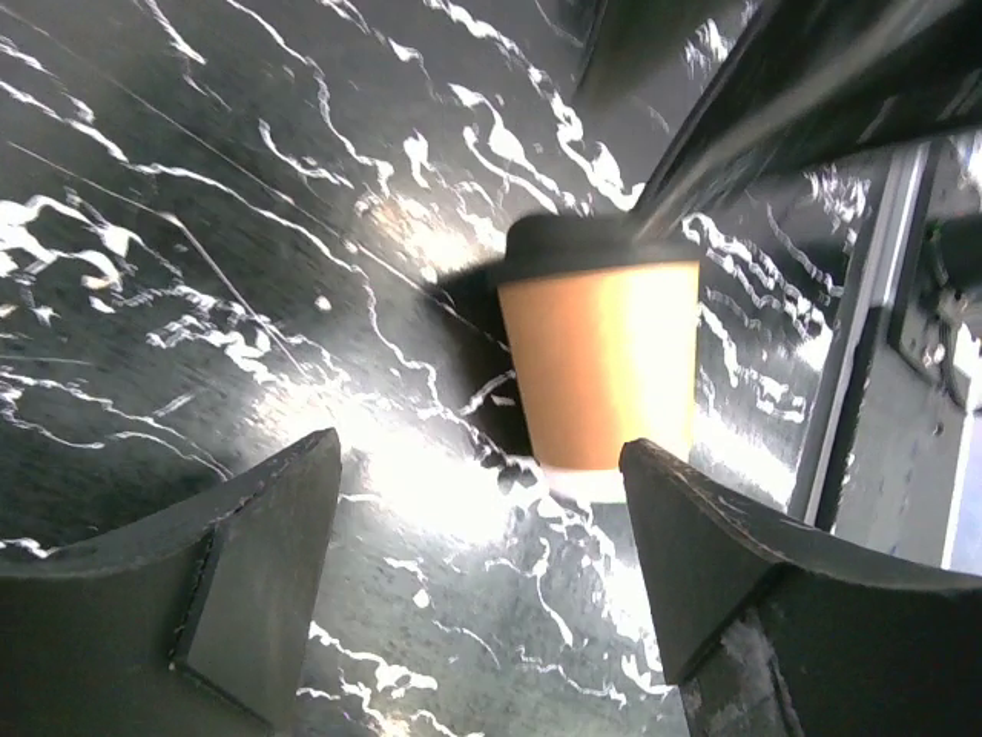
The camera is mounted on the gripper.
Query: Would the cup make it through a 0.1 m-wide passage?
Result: Yes
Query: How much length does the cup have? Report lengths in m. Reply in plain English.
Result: Somewhere around 0.113 m.
